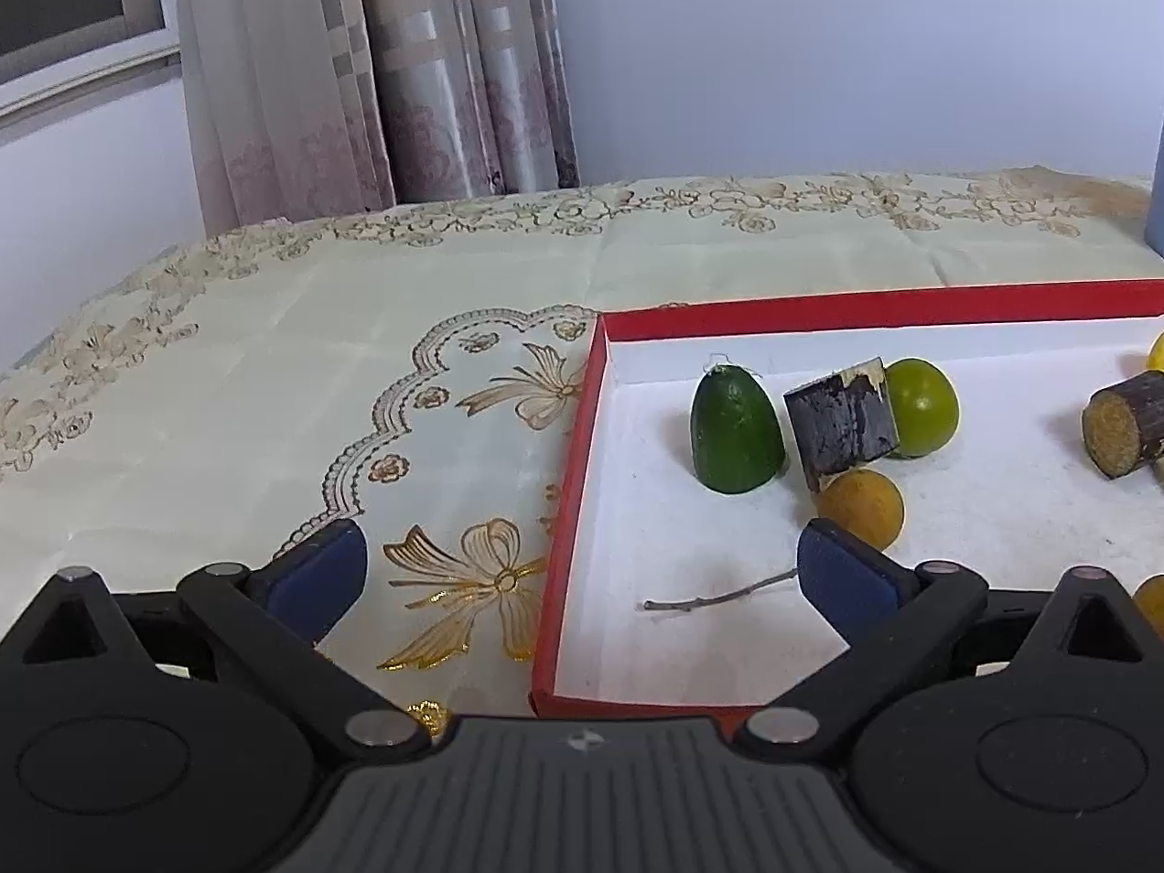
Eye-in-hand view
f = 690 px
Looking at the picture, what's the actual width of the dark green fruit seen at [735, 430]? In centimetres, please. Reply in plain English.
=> The span of the dark green fruit seen at [735, 430] from edge to edge is 3.1 centimeters.
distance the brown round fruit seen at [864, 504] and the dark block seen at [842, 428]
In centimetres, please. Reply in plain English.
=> Measured in 3D, the distance from the brown round fruit seen at [864, 504] to the dark block is 2.6 centimeters.
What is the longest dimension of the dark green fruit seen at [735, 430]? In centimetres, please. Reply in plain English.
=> The estimate for the length of the dark green fruit seen at [735, 430] is 4.6 centimeters.
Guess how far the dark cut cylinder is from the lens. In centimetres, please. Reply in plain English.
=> Looking through the camera, the dark cut cylinder is about 18.6 centimeters away.
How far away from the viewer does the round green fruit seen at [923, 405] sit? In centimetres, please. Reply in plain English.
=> Measured from the camera, the round green fruit seen at [923, 405] is 21.9 centimeters away.
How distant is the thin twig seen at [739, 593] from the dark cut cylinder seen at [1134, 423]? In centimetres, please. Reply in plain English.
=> The dark cut cylinder and the thin twig are 15.8 centimeters apart.
